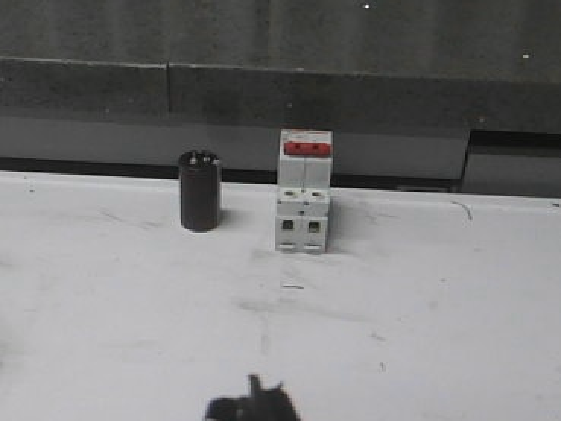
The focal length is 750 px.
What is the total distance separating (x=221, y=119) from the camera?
574 mm

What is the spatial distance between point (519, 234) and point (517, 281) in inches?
2.36

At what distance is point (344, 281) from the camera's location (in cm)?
49.1

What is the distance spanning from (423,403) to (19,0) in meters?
0.502

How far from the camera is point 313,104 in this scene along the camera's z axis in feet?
1.837

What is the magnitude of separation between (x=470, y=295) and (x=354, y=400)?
0.416 feet

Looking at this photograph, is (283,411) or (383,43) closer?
(283,411)

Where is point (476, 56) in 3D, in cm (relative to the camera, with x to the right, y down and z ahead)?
(14.7, -11.5, 58.3)

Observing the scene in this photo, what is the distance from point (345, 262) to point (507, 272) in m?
0.106

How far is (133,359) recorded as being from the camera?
0.419 m

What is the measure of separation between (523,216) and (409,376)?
8.23 inches

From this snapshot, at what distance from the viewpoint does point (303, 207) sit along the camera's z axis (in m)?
0.497

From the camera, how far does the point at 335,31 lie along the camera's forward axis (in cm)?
62.8

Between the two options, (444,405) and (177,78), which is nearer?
(444,405)

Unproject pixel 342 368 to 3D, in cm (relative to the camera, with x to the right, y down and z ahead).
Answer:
(3.5, 8.9, 42.0)

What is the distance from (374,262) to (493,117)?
144 millimetres

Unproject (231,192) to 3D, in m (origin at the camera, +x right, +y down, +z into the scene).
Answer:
(-0.038, -0.014, 0.586)

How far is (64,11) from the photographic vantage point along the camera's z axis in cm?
64.8

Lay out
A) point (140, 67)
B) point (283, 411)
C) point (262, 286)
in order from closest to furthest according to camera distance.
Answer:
1. point (283, 411)
2. point (262, 286)
3. point (140, 67)

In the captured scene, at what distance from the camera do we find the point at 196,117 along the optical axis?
0.580 meters

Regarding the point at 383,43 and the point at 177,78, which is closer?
the point at 177,78

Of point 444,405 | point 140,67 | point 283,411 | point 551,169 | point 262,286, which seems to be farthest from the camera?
point 551,169

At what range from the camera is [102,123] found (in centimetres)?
58.7
